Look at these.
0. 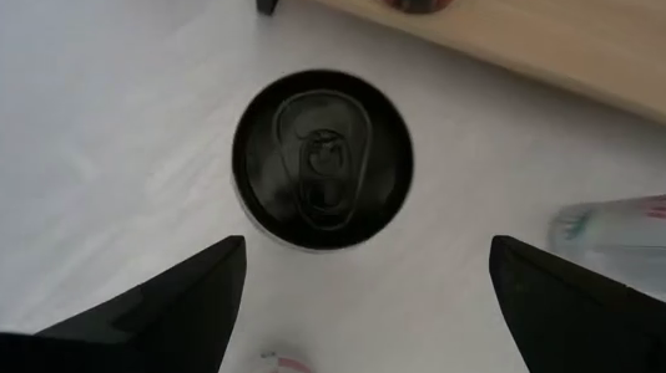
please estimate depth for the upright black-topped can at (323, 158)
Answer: 4.5 inches or so.
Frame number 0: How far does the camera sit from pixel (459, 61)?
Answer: Roughly 12.0 inches.
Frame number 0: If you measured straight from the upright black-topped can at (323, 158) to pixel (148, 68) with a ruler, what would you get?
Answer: It's about 8.1 inches.
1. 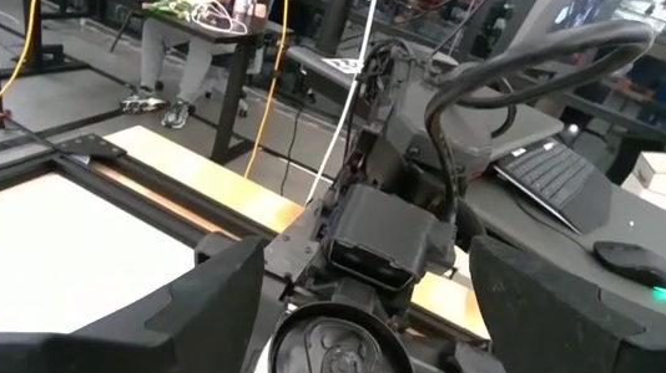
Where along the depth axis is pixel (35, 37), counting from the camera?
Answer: Roughly 89.7 inches.
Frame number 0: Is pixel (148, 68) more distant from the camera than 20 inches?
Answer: no
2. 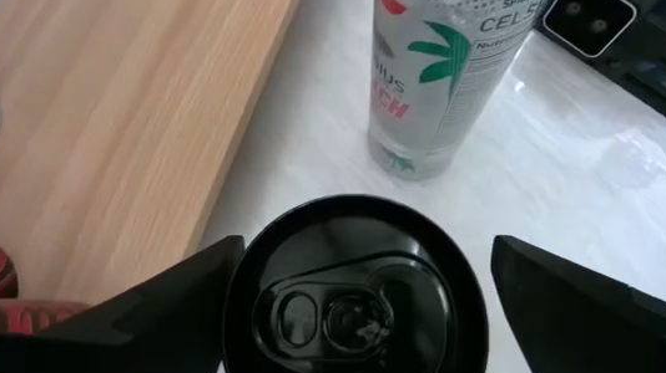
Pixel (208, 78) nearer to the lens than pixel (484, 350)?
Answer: no
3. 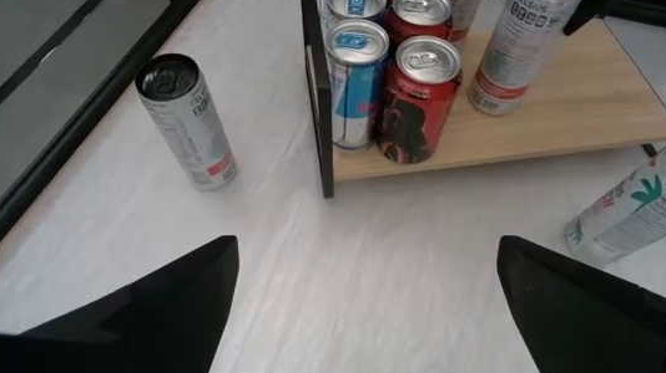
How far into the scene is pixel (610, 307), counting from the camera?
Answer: I'd estimate 2.7 inches.
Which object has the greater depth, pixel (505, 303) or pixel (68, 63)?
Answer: The more distant is pixel (68, 63).
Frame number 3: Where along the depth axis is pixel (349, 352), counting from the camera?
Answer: 14.9 inches from the camera.
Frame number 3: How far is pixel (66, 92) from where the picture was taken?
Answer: I'd say 63.9 inches.
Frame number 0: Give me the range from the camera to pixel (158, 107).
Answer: Maybe 10.4 inches.
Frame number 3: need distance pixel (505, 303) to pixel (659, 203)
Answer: Around 6.2 inches.
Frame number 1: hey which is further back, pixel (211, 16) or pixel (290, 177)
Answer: Farther: pixel (290, 177)
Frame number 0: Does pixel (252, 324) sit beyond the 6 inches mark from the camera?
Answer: yes
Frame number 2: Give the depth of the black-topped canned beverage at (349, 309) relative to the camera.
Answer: Depth: 3.4 inches.
